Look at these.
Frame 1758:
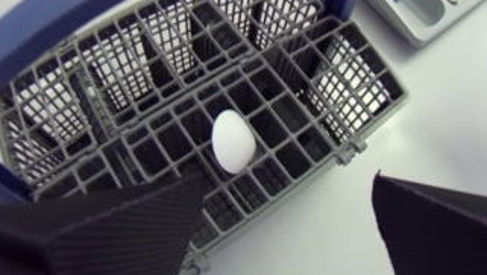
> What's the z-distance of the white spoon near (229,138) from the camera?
~0.138 metres
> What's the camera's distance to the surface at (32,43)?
~0.077 metres
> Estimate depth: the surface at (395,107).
~0.184 metres
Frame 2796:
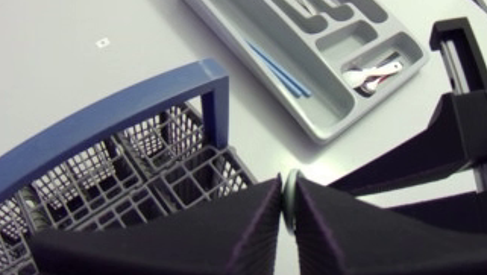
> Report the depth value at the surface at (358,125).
~0.441 metres
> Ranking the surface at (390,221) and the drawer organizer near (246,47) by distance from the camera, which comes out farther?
The drawer organizer near (246,47)
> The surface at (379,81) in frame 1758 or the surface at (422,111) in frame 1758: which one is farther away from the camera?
The surface at (422,111) in frame 1758
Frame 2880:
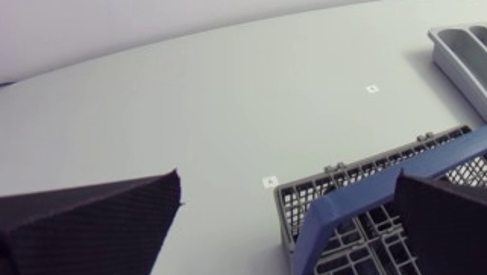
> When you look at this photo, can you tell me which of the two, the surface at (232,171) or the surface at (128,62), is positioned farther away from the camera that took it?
The surface at (128,62)
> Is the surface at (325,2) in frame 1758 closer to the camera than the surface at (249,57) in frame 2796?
Yes
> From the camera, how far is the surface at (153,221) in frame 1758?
~0.079 metres
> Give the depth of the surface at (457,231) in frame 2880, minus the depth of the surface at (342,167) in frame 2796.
-0.337 metres
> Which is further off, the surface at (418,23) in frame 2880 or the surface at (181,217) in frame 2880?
The surface at (418,23) in frame 2880
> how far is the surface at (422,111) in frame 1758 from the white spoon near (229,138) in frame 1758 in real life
~0.266 metres
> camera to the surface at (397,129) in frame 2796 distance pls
~0.446 metres
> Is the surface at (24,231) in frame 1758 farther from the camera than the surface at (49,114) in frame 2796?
No
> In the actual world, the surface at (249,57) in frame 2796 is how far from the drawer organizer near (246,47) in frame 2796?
~0.012 metres
